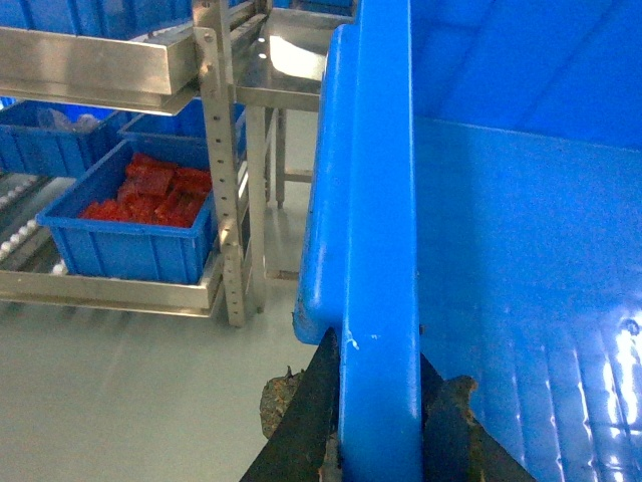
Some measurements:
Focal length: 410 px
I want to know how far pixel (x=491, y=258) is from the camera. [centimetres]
roughly 26.9 centimetres
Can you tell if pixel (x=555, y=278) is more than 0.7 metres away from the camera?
no
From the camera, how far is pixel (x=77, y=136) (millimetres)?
roughly 1221 millimetres
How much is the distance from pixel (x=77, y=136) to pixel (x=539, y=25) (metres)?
roughly 1.348 metres
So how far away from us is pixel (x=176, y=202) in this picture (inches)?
roughly 44.5 inches
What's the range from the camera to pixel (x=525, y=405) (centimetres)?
roughly 23.3 centimetres
